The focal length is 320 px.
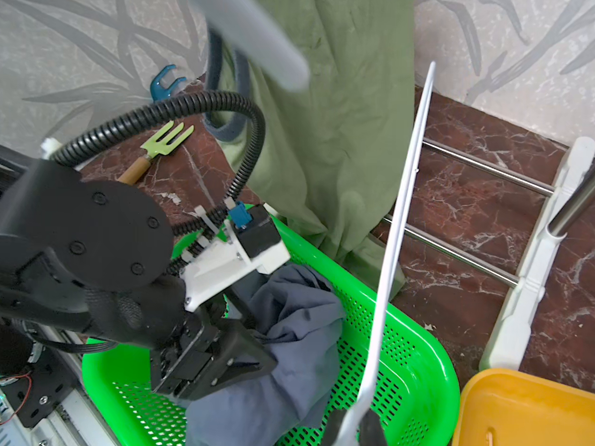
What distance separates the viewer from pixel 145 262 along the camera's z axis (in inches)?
7.65

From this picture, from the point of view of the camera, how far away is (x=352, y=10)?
38.3 centimetres

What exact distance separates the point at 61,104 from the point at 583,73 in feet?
3.05

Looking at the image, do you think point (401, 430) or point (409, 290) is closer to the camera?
point (401, 430)

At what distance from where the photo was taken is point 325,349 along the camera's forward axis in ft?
1.05

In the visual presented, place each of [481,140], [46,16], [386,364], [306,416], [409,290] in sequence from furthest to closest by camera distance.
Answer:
[46,16] > [481,140] > [409,290] > [386,364] > [306,416]

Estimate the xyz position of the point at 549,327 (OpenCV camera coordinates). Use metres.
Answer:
(0.330, 0.128, 0.366)

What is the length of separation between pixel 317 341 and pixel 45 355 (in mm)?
425

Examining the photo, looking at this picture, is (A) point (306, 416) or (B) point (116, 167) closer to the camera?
(A) point (306, 416)

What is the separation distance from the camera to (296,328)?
0.31m

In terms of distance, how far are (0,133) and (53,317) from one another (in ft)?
2.02

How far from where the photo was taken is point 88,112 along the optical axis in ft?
2.48

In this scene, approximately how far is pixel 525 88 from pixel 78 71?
834mm

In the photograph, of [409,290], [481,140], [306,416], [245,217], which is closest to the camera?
[245,217]

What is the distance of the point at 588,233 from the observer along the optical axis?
1.352 feet

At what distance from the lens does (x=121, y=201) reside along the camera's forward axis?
0.643ft

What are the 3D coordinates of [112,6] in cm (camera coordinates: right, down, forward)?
(-34.2, -38.3, 70.5)

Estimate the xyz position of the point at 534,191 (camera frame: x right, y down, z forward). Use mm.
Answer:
(384, -48, 467)

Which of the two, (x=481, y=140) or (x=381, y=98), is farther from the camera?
(x=481, y=140)

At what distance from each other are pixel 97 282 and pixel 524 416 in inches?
16.79

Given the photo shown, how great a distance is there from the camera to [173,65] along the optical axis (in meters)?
0.83

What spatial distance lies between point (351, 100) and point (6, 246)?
37.3 cm

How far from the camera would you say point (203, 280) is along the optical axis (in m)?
0.26
